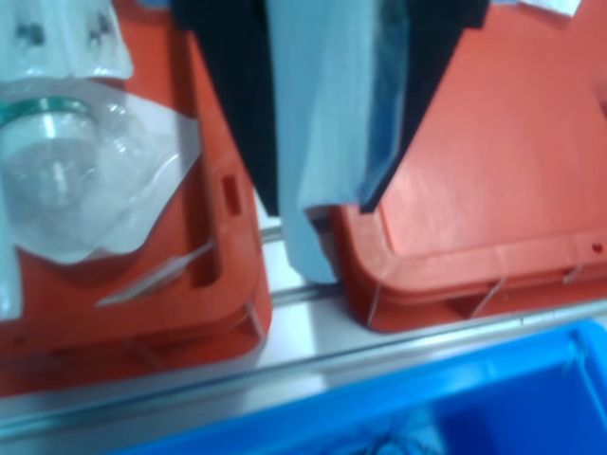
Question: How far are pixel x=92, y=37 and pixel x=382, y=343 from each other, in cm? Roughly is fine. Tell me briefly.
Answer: ~25 cm

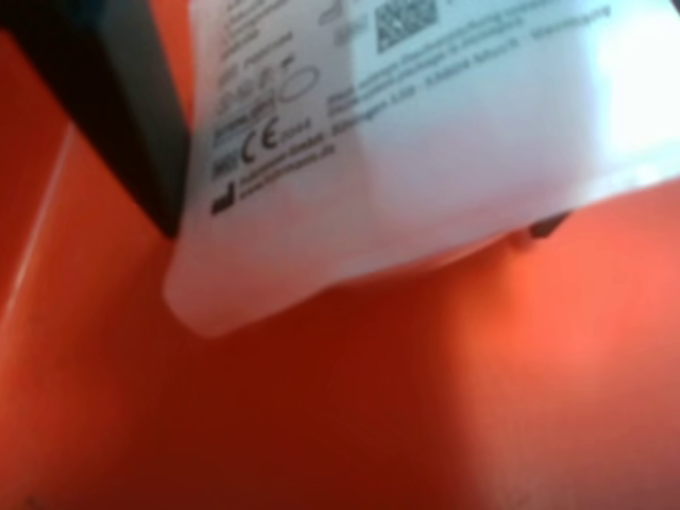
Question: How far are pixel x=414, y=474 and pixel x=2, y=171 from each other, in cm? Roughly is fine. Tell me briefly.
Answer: ~8 cm

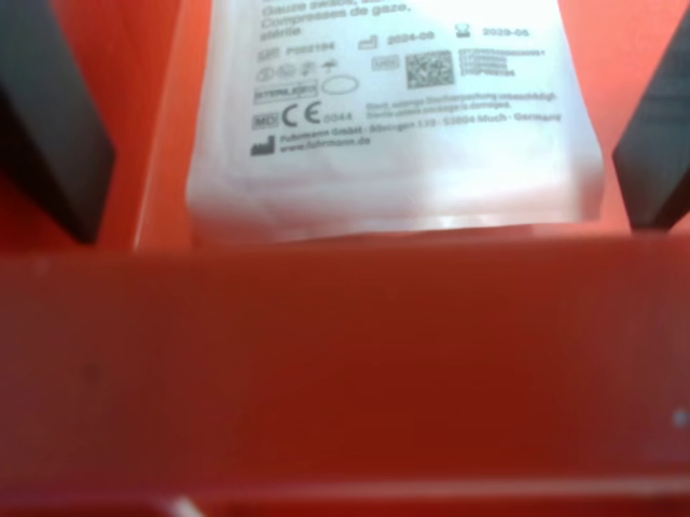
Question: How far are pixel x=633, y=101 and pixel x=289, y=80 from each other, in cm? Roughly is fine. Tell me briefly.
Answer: ~8 cm

